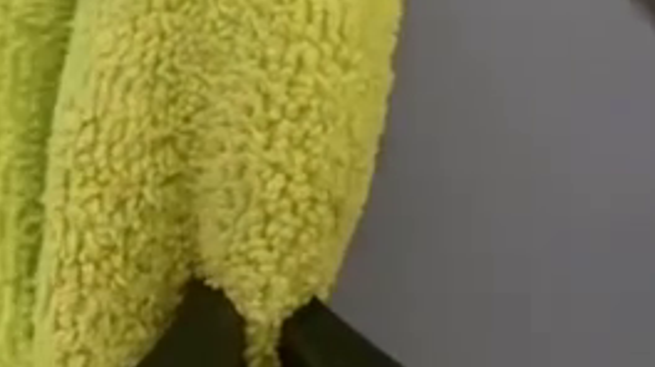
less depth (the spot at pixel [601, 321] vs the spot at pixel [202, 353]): The spot at pixel [202, 353]
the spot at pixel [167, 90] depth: 10.6 centimeters
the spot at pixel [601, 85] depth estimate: 15.1 centimeters
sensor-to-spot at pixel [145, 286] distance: 10.2 centimeters
